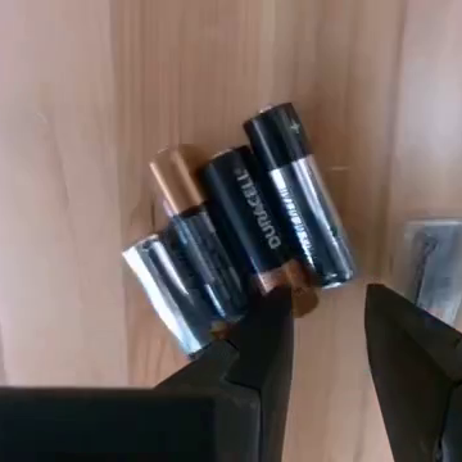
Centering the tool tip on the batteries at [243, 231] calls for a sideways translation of 2.2 centimeters left.
